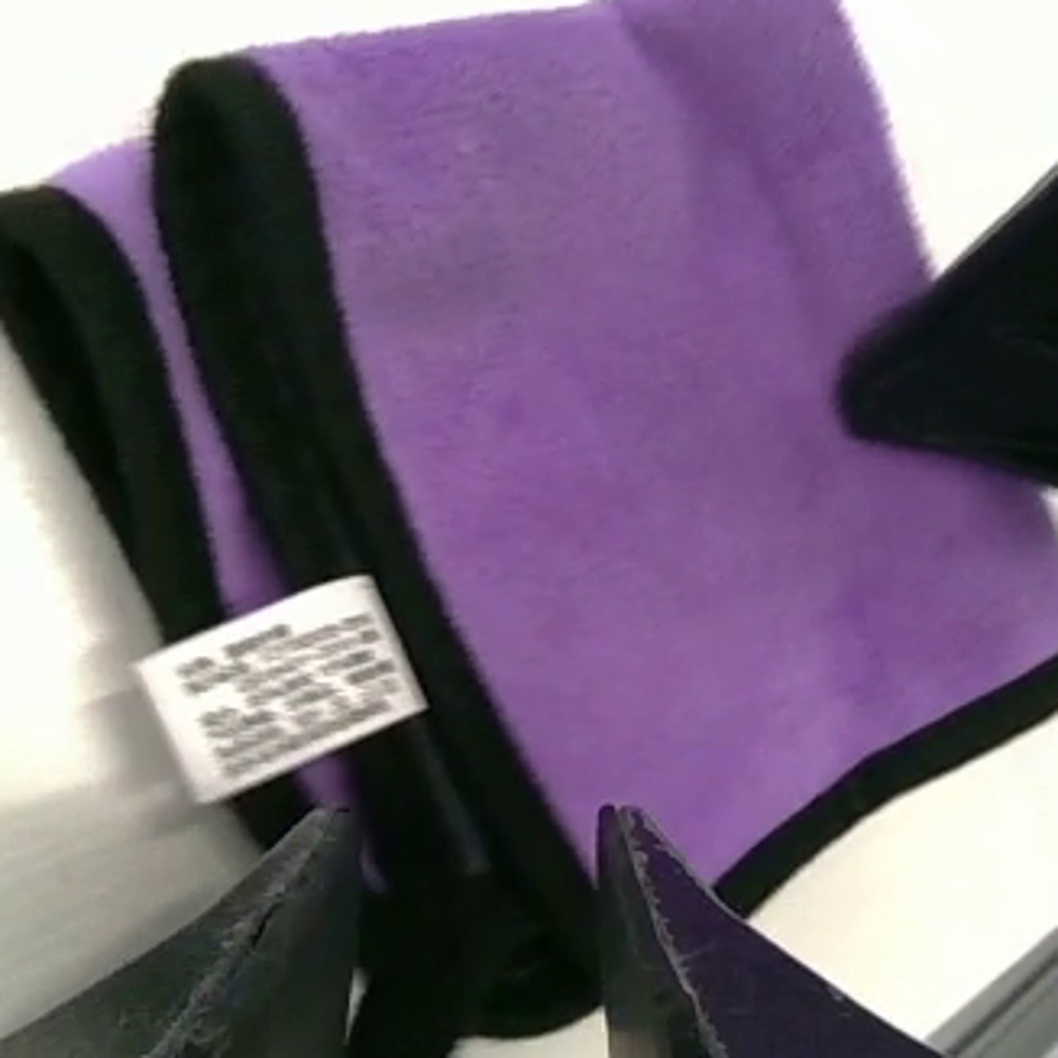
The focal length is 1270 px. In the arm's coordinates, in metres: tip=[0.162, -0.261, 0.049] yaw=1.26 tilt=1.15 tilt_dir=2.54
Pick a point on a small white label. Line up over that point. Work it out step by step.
Small white label: pixel (276, 690)
Where the gripper would land: (323, 852)
Offset right in the picture ≈ -0.016 m
Offset up in the picture ≈ 0.019 m
Picture right, in the arm's axes = (cos(yaw), sin(yaw)) = (cos(1.26), sin(1.26)) = (0.306, 0.952)
Picture up, in the arm's axes = (-sin(yaw), cos(yaw)) = (-0.952, 0.306)
Move = offset right · picture right + offset up · picture up = -0.016 · (0.306, 0.952) + 0.019 · (-0.952, 0.306) = (-0.023, -0.009) m
Goal = tip + move = (0.162, -0.261) + (-0.023, -0.009) = (0.139, -0.270) m
Length of the move = √((-0.023)² + (-0.009)²) = 0.025 m
Already lined up (within 0.02 m)? 0.025 ≥ 0.02, so no
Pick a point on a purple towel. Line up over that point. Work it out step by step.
Purple towel: pixel (525, 279)
Where the gripper would land: (323, 852)
Offset right in the picture ≈ 0.019 m
Offset up in the picture ≈ 0.087 m
Picture right, in the arm's axes = (cos(yaw), sin(yaw)) = (cos(1.26), sin(1.26)) = (0.306, 0.952)
Picture up, in the arm's axes = (-sin(yaw), cos(yaw)) = (-0.952, 0.306)
Move = offset right · picture right + offset up · picture up = 0.019 · (0.306, 0.952) + 0.087 · (-0.952, 0.306) = (-0.077, 0.045) m
Goal = tip + move = (0.162, -0.261) + (-0.077, 0.045) = (0.085, -0.216) m
Length of the move = √((-0.077)² + 0.045²) = 0.089 m
Already lined up (within 0.02 m)? 0.089 ≥ 0.02, so no
